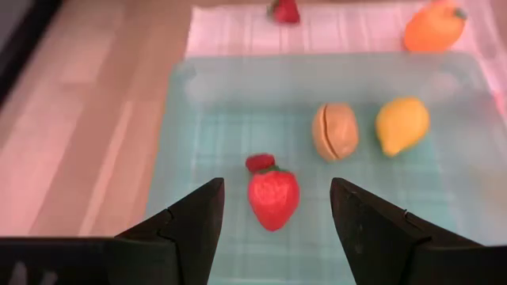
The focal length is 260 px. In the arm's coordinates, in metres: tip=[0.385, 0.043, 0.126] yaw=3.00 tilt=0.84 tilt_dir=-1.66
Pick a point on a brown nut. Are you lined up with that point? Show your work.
Brown nut: at (335, 131)
Going straight down, the gripper lands at: (276, 231)
Error right in the image ≈ 0.053 m
Error up in the image ≈ 0.079 m
Image right, in the arm's axes = (cos(yaw), sin(yaw)) = (cos(3.00), sin(3.00)) = (-0.990, 0.141)
Image up, in the arm's axes = (-sin(yaw), cos(yaw)) = (-0.141, -0.990)
Move = error right × image right + error up × image up = 0.053 × (-0.990, 0.141) + 0.079 × (-0.141, -0.990) = (-0.064, -0.071) m
New position = tip + move = (0.385, 0.043) + (-0.064, -0.071) = (0.321, -0.028) m
Length of the move = √((-0.064)² + (-0.071)²) = 0.096 m
Lined up (within 0.02 m)? 0.096 ≥ 0.02, so no
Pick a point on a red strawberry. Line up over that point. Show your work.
Red strawberry: at (272, 197)
Going straight down, the gripper lands at: (276, 231)
Error right in the image ≈ -0.002 m
Error up in the image ≈ 0.021 m
Image right, in the arm's axes = (cos(yaw), sin(yaw)) = (cos(3.00), sin(3.00)) = (-0.990, 0.141)
Image up, in the arm's axes = (-sin(yaw), cos(yaw)) = (-0.141, -0.990)
Move = error right × image right + error up × image up = -0.002 × (-0.990, 0.141) + 0.021 × (-0.141, -0.990) = (-0.001, -0.021) m
New position = tip + move = (0.385, 0.043) + (-0.001, -0.021) = (0.384, 0.022) m
Length of the move = √((-0.001)² + (-0.021)²) = 0.021 m
Lined up before moving (within 0.02 m)? 0.021 ≥ 0.02, so no
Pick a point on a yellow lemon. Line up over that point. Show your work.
Yellow lemon: at (402, 125)
Going straight down, the gripper lands at: (276, 231)
Error right in the image ≈ 0.110 m
Error up in the image ≈ 0.083 m
Image right, in the arm's axes = (cos(yaw), sin(yaw)) = (cos(3.00), sin(3.00)) = (-0.990, 0.141)
Image up, in the arm's axes = (-sin(yaw), cos(yaw)) = (-0.141, -0.990)
Move = error right × image right + error up × image up = 0.110 × (-0.990, 0.141) + 0.083 × (-0.141, -0.990) = (-0.121, -0.067) m
New position = tip + move = (0.385, 0.043) + (-0.121, -0.067) = (0.264, -0.024) m
Length of the move = √((-0.121)² + (-0.067)²) = 0.138 m
Lined up before moving (within 0.02 m)? 0.138 ≥ 0.02, so no
